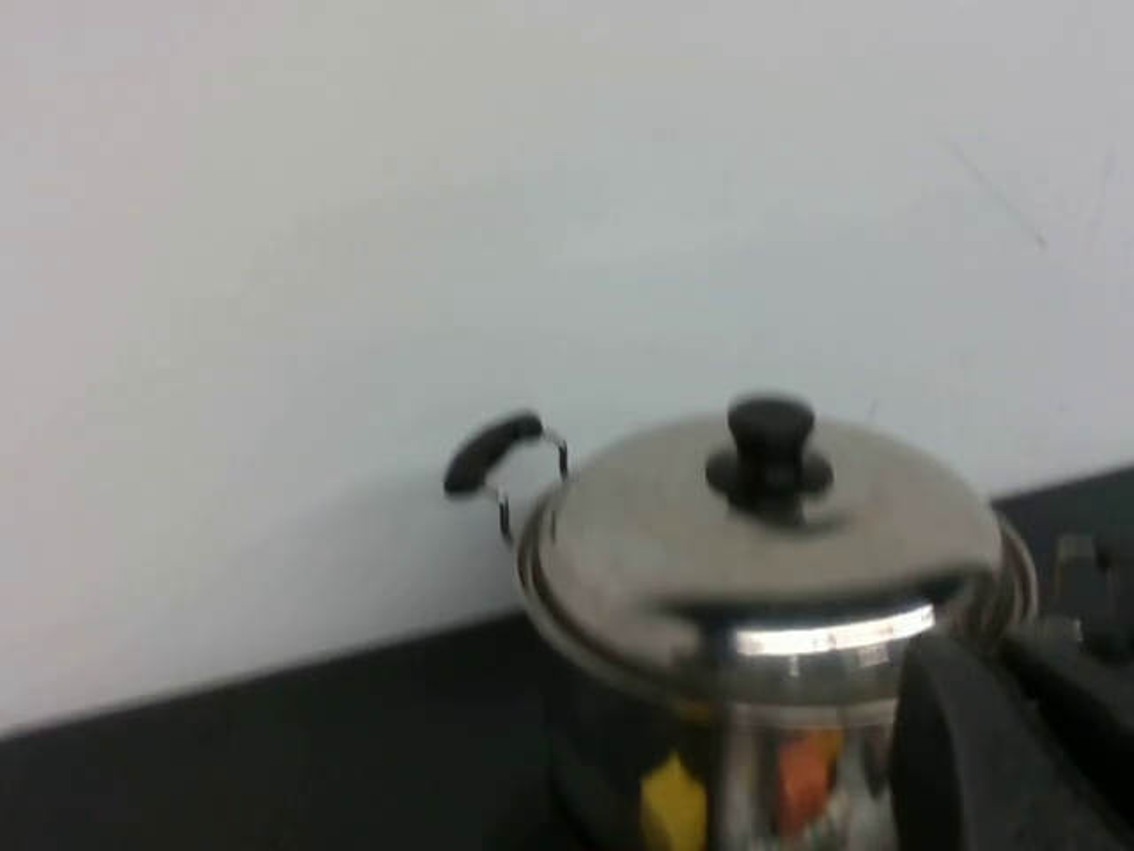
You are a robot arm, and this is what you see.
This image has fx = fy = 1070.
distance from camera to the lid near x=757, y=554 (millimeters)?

roughly 463 mm

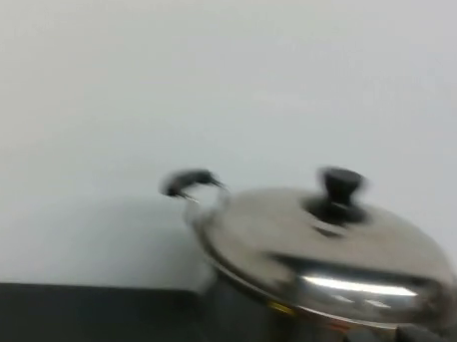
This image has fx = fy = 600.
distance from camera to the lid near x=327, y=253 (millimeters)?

roughly 473 mm

